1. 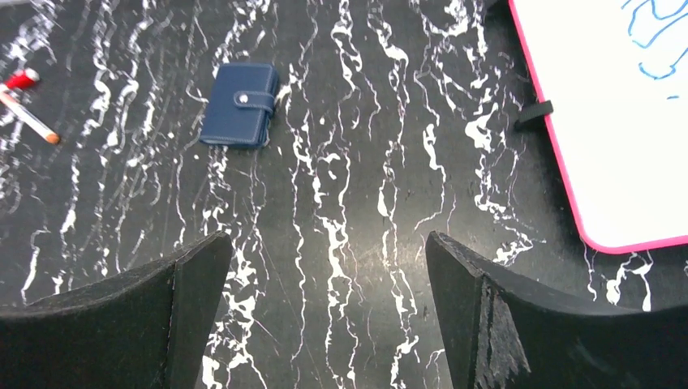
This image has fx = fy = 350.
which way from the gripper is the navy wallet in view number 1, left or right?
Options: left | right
left
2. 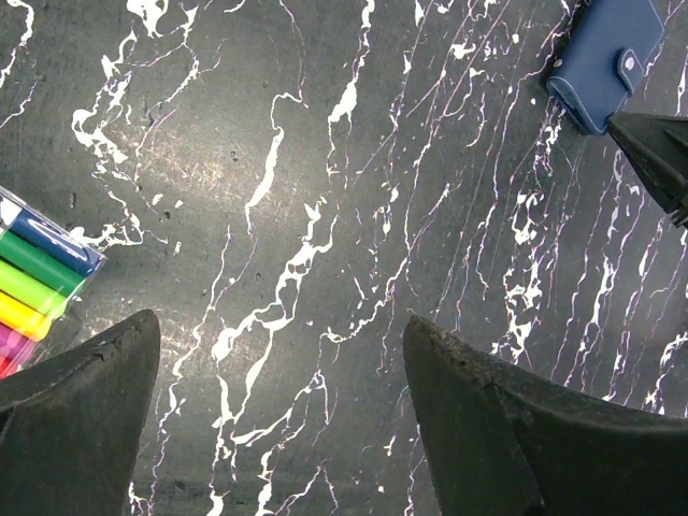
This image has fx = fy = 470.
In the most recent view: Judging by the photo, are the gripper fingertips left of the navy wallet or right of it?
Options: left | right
left
